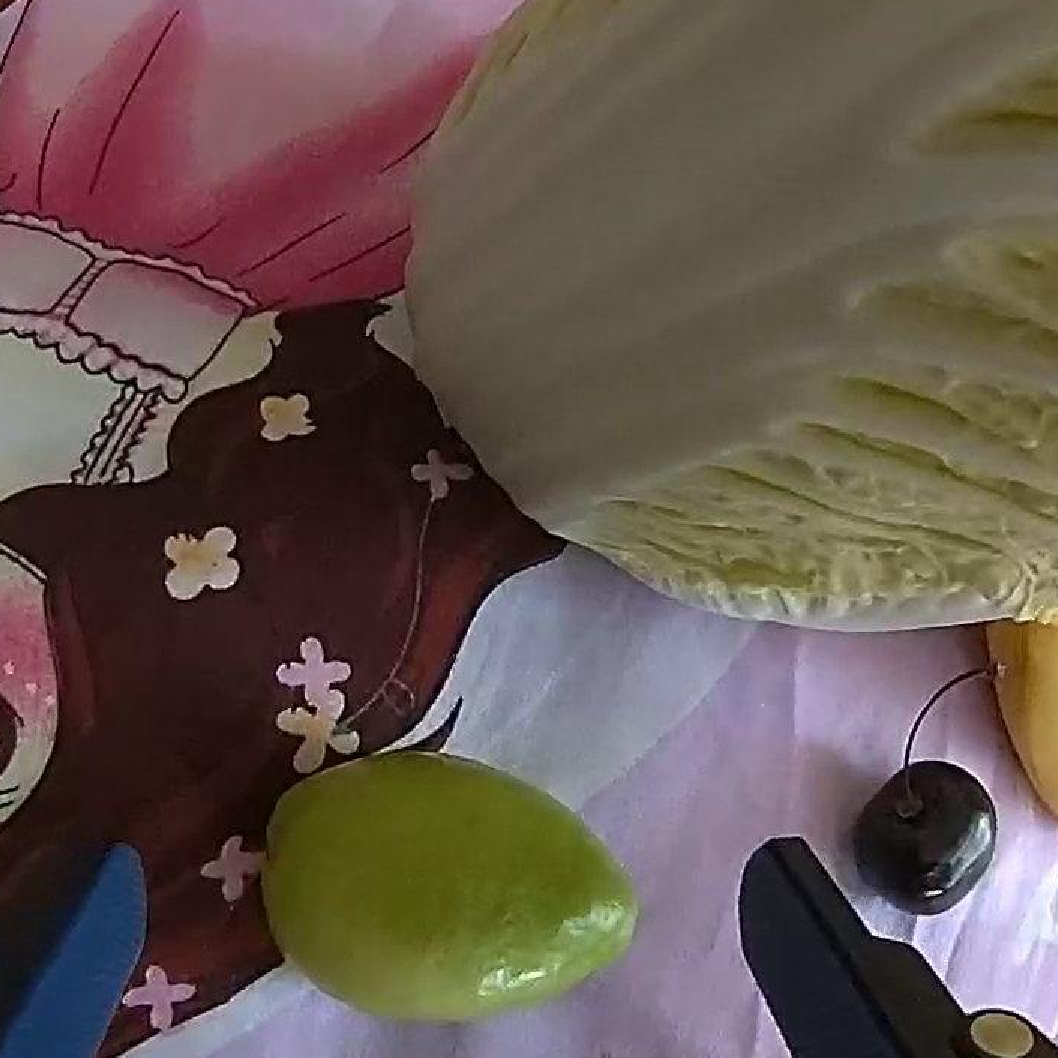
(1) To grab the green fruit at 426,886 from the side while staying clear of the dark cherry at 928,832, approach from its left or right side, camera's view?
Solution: Left
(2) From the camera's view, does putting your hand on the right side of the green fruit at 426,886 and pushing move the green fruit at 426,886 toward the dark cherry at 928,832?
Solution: No
